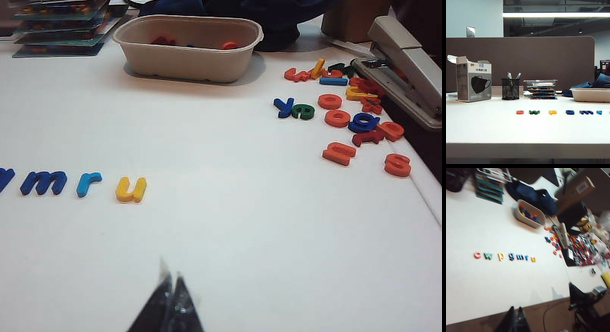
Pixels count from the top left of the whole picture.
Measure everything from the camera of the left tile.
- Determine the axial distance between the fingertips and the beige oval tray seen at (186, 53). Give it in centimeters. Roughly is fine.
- 34 cm
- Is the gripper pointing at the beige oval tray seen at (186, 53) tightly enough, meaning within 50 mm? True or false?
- true
